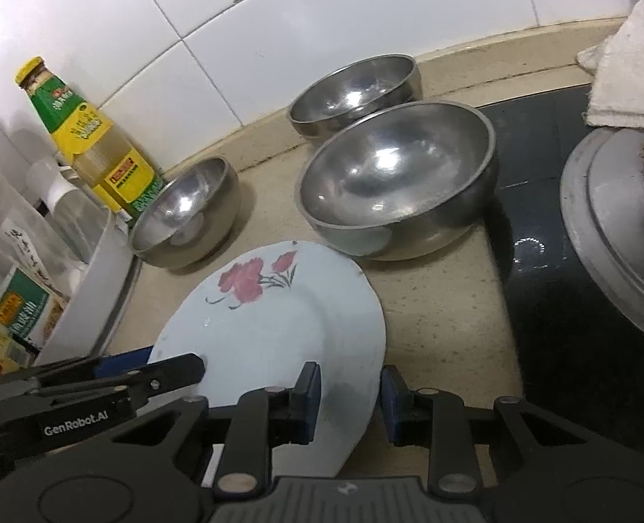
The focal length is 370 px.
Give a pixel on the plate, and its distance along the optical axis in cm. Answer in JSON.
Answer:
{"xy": [271, 318], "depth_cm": 19.8}

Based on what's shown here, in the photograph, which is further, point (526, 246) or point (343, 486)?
point (526, 246)

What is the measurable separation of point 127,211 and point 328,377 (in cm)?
32.9

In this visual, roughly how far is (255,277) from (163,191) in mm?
194

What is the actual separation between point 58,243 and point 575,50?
553 millimetres

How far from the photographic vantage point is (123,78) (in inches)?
13.39

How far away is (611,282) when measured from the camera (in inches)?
5.15

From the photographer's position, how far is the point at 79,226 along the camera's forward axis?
367 millimetres

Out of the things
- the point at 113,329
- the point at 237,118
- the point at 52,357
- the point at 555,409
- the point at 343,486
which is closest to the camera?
the point at 343,486

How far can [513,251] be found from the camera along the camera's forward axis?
17.4 centimetres

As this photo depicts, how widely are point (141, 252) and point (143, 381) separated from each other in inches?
5.68

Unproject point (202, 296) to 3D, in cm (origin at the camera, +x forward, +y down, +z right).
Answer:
(23.7, 2.2, -7.9)

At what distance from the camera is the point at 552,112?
0.227 meters

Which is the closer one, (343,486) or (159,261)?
(343,486)

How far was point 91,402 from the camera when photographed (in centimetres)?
13.7

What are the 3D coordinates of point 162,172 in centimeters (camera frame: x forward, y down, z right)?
(43.8, -11.4, -20.4)

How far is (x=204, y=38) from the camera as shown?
31.1 cm

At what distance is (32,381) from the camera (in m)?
0.174
